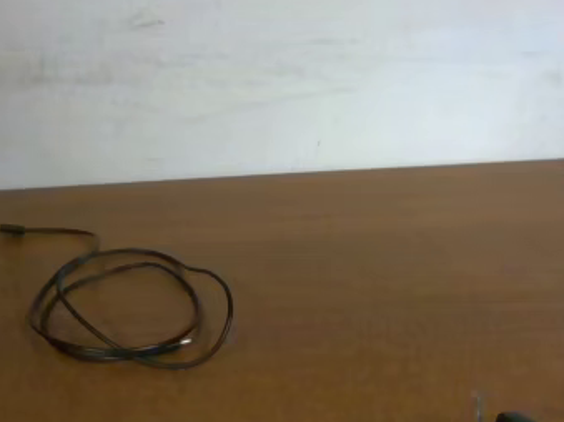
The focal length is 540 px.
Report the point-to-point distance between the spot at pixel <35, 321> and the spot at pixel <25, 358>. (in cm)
approx 4.0 centimetres
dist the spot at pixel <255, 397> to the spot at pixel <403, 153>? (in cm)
That's roughly 40.3 centimetres.
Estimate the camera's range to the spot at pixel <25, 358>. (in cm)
The depth is 34.9 centimetres.
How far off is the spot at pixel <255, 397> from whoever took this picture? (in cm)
Roughly 32.3 centimetres.
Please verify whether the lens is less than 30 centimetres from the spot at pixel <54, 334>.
no
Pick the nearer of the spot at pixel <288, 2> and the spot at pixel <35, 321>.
The spot at pixel <35, 321> is closer.
